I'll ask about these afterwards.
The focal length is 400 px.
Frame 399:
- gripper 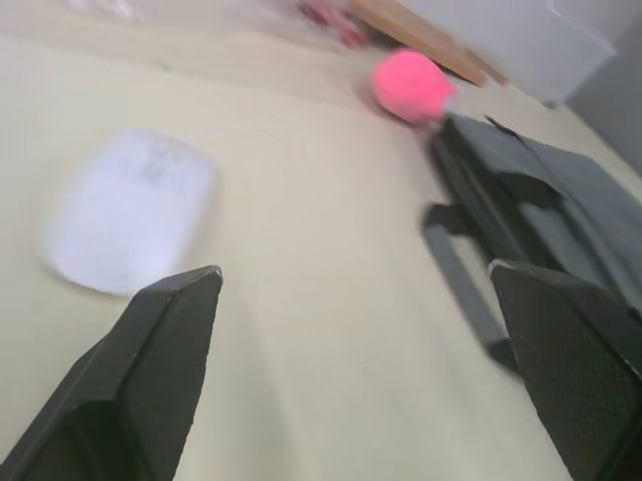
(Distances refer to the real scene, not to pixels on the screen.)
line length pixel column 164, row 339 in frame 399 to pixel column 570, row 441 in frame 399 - 7 cm
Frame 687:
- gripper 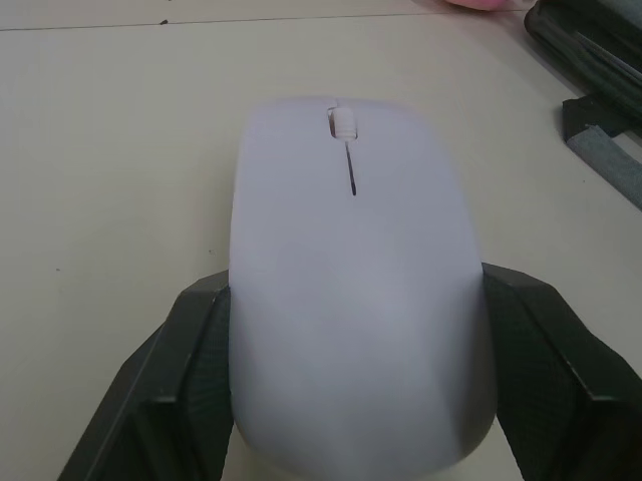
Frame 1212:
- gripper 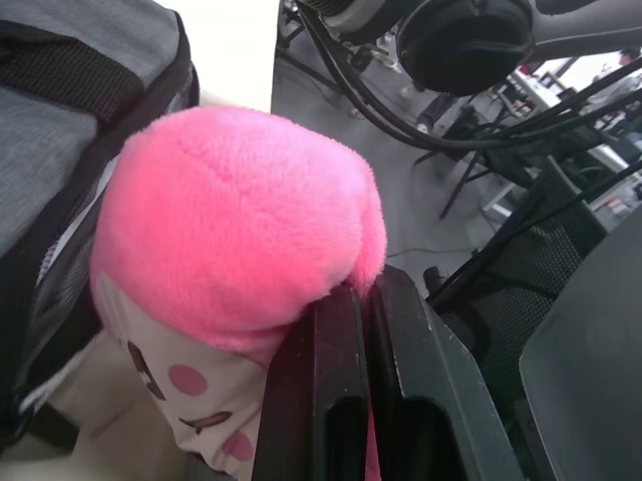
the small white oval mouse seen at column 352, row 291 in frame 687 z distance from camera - 8 cm
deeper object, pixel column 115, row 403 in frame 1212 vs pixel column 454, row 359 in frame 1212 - pixel column 115, row 403 in frame 1212
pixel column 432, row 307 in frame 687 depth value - 8 cm
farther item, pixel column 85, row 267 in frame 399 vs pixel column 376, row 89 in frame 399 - pixel column 376, row 89 in frame 399
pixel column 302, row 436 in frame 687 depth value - 7 cm
